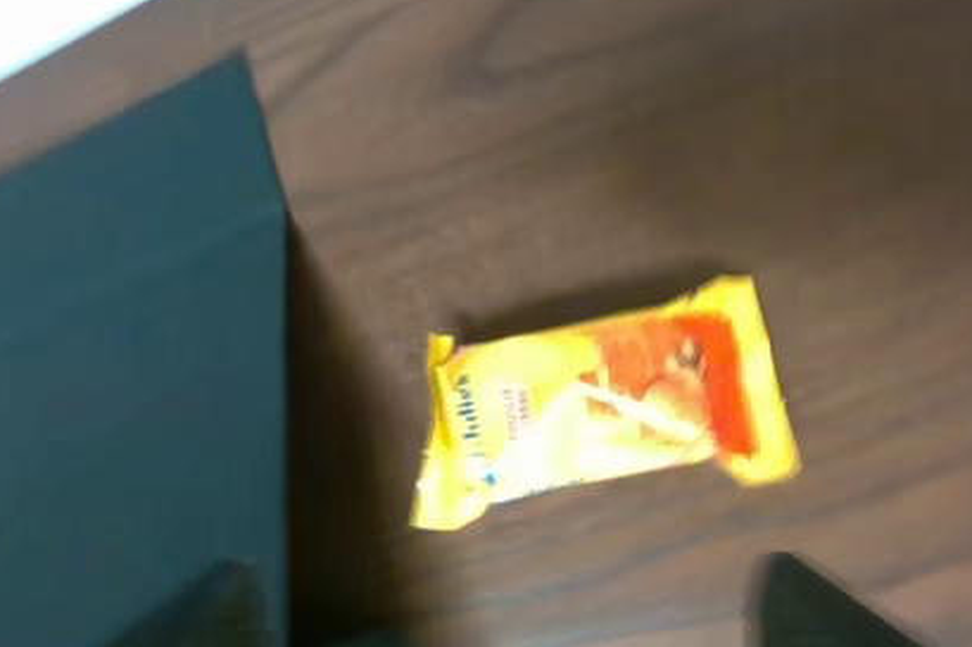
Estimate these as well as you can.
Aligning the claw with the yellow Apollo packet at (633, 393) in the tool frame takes 4 centimeters right and 5 centimeters down.
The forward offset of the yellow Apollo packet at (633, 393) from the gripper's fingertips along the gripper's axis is 14 centimeters.
